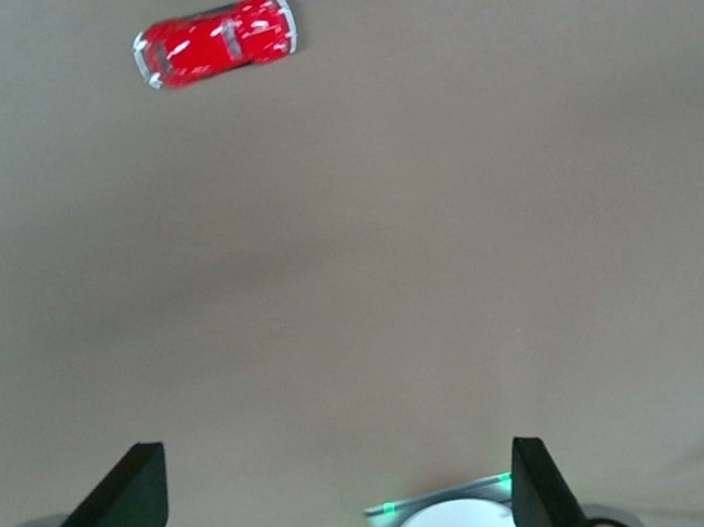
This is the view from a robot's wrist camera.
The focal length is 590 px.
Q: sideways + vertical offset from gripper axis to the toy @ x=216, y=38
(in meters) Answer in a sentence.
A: It's 0.106 m to the left and 0.176 m up in the gripper's frame.
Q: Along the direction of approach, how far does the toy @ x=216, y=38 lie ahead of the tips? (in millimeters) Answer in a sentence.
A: The forward distance from the fingertips along the gripper's pointing direction to the toy @ x=216, y=38 is 267 mm.
